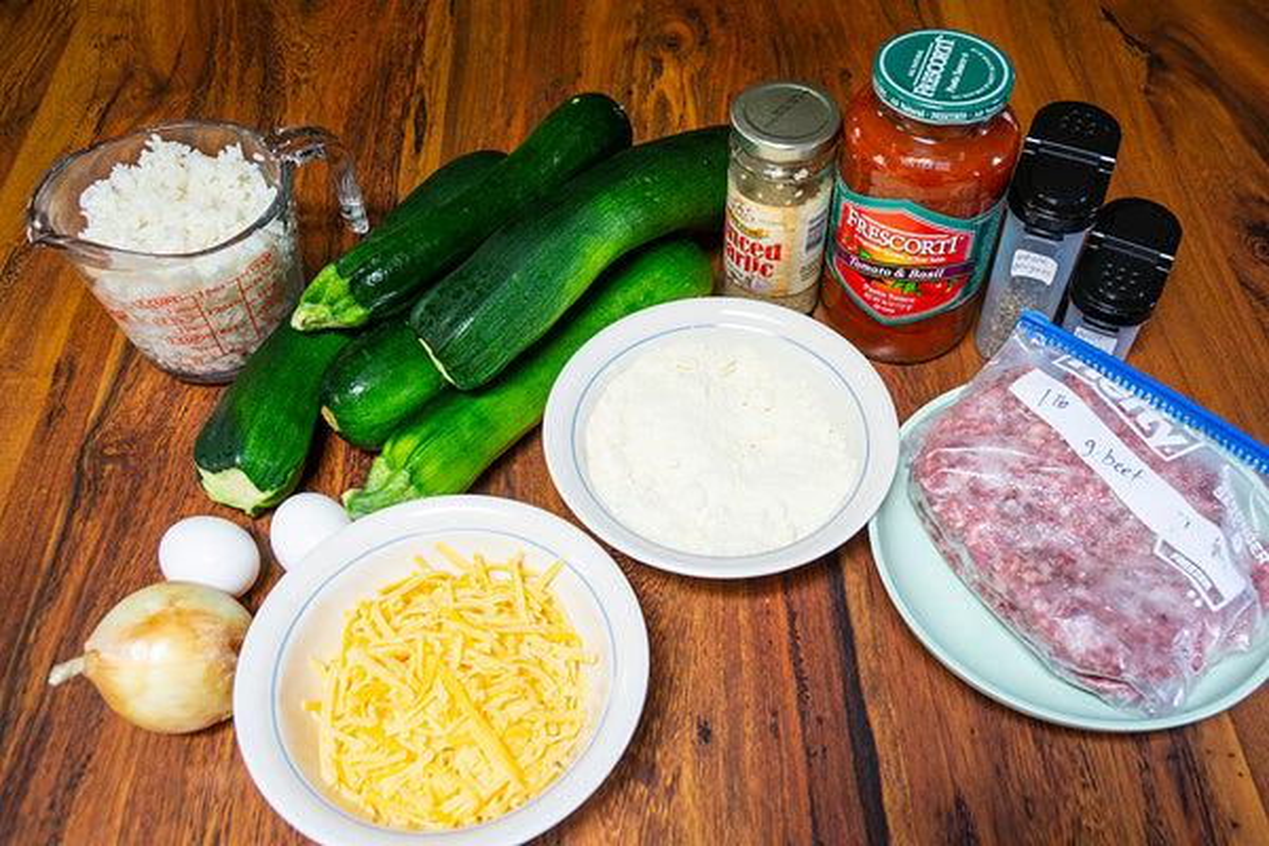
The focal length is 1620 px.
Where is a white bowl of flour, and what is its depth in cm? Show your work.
Pixel: (722, 438)
Opposite edges: (544, 426), (895, 447)
Apparent size = sqrt((895 - 544)**2 + (447 - 426)**2) = 352 px
Physical size ~ 17.6 cm
Distance = focal length * physical size / apparent size = 1620 * 17.6 / 352 = 81.0 cm
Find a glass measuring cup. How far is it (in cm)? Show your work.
Pixel: (210, 278)
Opposite edges: (37, 244), (362, 214)
Apparent size = sqrt((362 - 37)**2 + (244 - 214)**2) = 326 px
Physical size ~ 17.0 cm
Distance = focal length * physical size / apparent size = 1620 * 17.0 / 326 = 84.5 cm
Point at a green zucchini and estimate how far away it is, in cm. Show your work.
Pixel: (523, 385)
Opposite edges: (350, 512), (696, 246)
Apparent size = sqrt((696 - 350)**2 + (512 - 246)**2) = 436 px
Physical size ~ 22.3 cm
Distance = focal length * physical size / apparent size = 1620 * 22.3 / 436 = 82.9 cm
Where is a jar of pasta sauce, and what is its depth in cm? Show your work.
Pixel: (918, 195)
Opposite edges: (885, 360), (952, 34)
Apparent size = sqrt((952 - 885)**2 + (360 - 34)**2) = 333 px
Physical size ~ 16.3 cm
Distance = focal length * physical size / apparent size = 1620 * 16.3 / 333 = 79.3 cm
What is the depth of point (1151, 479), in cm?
75.5
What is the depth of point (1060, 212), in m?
0.785
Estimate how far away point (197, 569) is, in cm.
77.4
